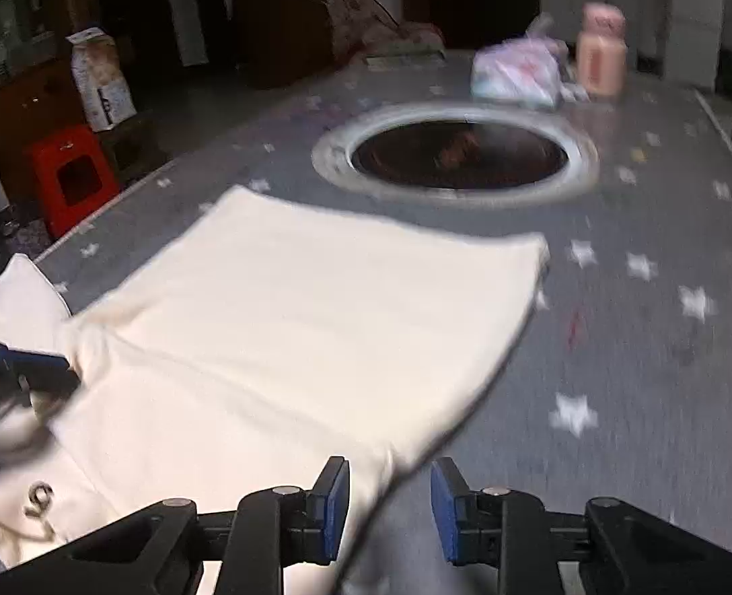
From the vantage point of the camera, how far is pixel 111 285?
1.242 feet

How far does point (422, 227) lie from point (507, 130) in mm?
269

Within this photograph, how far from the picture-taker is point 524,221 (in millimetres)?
387

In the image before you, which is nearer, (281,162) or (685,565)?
(685,565)

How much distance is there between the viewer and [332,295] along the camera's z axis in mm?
320

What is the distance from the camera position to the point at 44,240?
5.441 ft

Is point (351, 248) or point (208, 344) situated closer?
point (208, 344)

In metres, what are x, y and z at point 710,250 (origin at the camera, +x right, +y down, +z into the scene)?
(0.281, -0.046, 0.340)

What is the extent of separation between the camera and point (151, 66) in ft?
13.46

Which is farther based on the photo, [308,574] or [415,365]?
[415,365]

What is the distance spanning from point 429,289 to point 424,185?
0.583 ft

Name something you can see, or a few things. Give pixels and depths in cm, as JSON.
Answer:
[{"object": "red stool", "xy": [68, 178], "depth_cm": 176.5}]

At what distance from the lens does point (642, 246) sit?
0.35 m

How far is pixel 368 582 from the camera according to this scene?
179mm

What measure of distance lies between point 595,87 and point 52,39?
2.39 m

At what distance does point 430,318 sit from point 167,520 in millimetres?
231

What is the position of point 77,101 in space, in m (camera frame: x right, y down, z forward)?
(-1.349, -0.947, 1.932)

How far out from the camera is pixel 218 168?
1.817 ft
